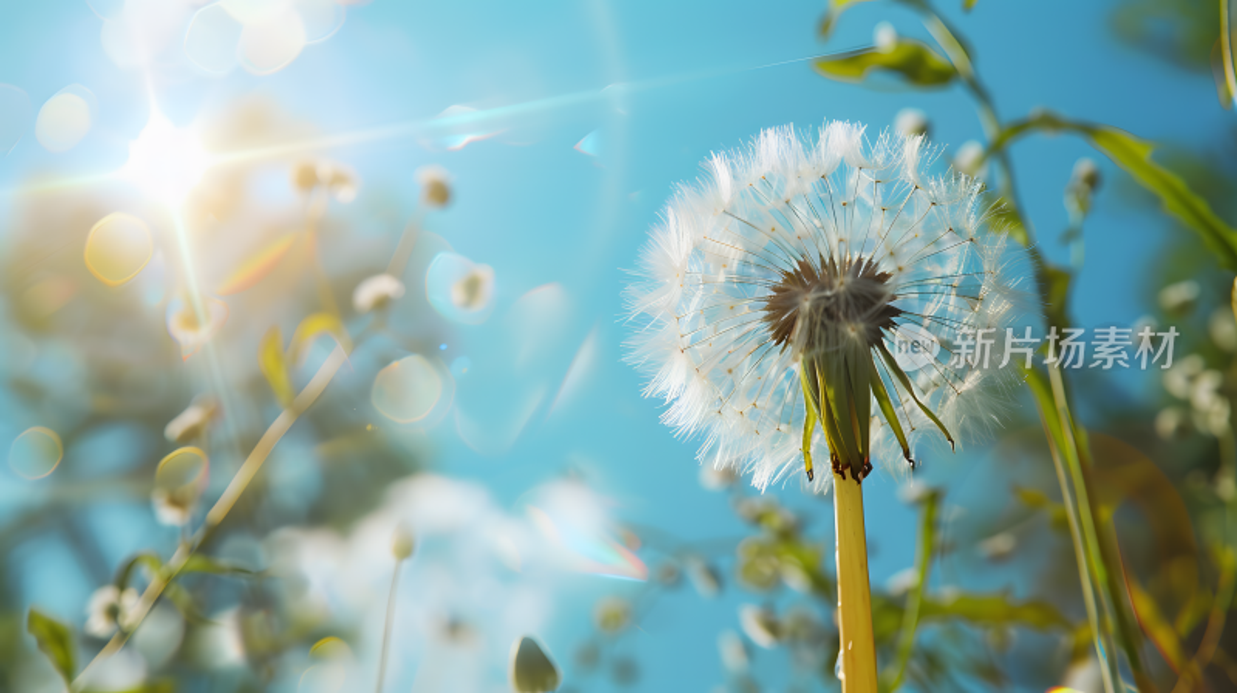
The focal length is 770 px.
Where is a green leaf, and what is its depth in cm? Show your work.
Pixel: (993, 611)
Opposite edges: (920, 605), (1069, 621)
Size in the image = √((1069 − 920)² + (621 − 605)²) = 150 px
Actual size ≈ 2.2 cm
Depth = focal length × actual size ÷ size in the image = 770 × 2.2 ÷ 150 = 11.3 cm
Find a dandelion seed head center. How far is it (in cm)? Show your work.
Pixel: (829, 303)
Opposite edges: (763, 316), (892, 293)
Size in the image = √((892 − 763)² + (316 − 293)²) = 131 px
Actual size ≈ 1.5 cm
Depth = focal length × actual size ÷ size in the image = 770 × 1.5 ÷ 131 = 8.8 cm
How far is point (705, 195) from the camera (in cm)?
10.4
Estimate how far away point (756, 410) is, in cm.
10.3
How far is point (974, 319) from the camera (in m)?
0.097
